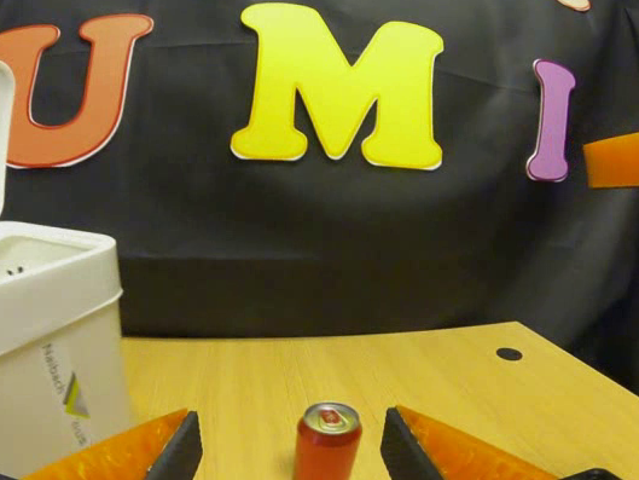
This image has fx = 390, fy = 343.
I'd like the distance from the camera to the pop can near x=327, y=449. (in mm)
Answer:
294
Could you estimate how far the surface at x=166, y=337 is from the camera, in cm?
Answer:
60.0
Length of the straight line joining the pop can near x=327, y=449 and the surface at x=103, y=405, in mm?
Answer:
198
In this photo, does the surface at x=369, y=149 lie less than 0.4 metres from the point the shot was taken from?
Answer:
No
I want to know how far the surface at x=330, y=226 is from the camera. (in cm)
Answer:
61.6
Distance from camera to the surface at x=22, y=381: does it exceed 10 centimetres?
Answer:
Yes
